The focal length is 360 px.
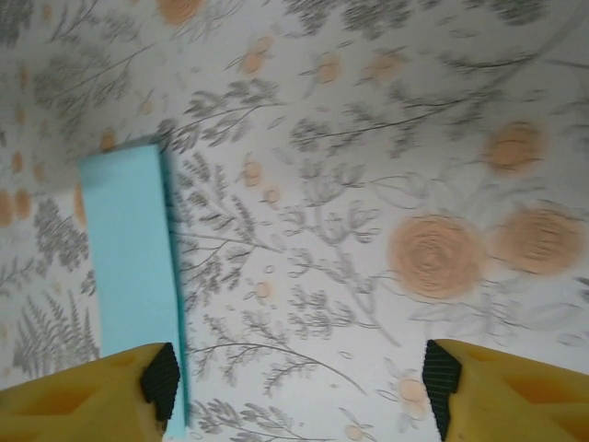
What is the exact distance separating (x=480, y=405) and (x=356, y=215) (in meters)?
0.117

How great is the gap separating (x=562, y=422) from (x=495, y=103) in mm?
126

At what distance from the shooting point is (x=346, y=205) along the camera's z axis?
0.181 m

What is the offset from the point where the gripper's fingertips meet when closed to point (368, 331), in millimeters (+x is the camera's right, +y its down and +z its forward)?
(35, 20, 87)

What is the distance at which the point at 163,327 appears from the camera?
0.830 ft

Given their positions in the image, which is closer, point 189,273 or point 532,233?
point 532,233

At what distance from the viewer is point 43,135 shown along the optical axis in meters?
0.311

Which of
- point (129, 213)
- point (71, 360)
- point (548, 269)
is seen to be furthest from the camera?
point (71, 360)

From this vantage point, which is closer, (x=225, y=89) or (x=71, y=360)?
(x=225, y=89)

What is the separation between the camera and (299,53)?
18.7cm

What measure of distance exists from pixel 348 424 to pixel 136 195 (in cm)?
20.1

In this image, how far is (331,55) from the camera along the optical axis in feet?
0.586

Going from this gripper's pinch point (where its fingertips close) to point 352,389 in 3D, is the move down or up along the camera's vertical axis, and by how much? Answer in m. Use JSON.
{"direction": "down", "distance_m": 0.052}

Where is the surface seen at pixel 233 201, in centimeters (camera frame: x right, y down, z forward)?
(-3.8, -1.2, 21.5)

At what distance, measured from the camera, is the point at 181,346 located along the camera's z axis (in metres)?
0.245

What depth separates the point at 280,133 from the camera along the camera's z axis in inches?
7.72

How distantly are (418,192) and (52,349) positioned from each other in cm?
35.2

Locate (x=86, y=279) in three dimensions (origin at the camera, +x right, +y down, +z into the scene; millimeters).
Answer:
(-175, 49, 295)

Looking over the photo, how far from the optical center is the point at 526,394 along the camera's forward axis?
0.072 metres

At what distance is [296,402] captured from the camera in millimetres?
204

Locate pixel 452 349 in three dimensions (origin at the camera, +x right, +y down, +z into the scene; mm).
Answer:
(35, 29, 81)

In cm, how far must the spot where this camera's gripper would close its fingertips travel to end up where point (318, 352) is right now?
10.8

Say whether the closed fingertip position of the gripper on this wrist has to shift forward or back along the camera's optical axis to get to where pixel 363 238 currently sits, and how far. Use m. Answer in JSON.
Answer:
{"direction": "forward", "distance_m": 0.085}

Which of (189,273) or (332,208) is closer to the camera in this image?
(332,208)

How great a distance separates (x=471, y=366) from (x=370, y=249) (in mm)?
105

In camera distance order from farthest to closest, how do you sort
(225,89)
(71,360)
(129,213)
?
(71,360) → (129,213) → (225,89)

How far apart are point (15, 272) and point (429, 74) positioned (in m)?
0.408
